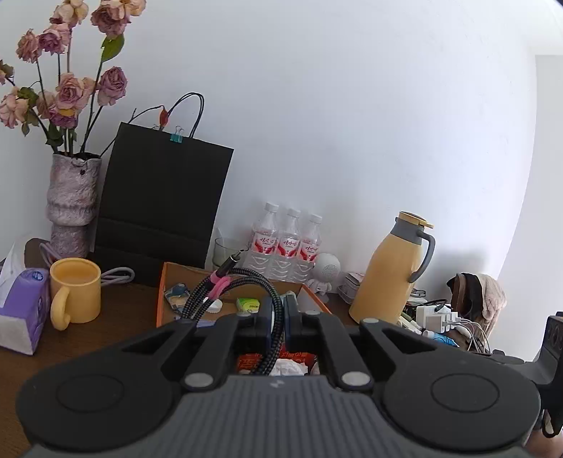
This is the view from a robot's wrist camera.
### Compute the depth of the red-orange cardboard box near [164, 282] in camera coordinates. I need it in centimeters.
43.9

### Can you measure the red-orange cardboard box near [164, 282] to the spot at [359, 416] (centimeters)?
45.8

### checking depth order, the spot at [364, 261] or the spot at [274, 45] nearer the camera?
spot at [274, 45]

